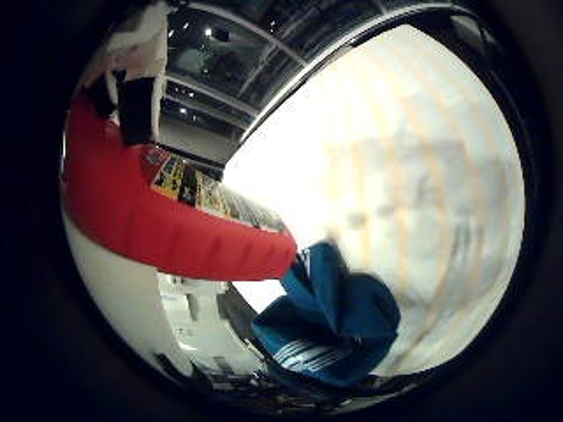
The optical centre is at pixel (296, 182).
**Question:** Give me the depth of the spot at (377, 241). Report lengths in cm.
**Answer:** Around 18.4 centimeters.

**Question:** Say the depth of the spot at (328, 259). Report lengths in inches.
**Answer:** Approximately 7.9 inches.

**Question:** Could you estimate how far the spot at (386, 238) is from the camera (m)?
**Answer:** About 0.176 meters from the camera.

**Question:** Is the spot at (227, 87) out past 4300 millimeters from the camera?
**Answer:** no

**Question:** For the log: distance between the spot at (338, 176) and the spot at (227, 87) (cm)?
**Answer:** Roughly 249.9 centimeters in a straight line.

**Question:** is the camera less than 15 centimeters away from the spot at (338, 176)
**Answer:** no

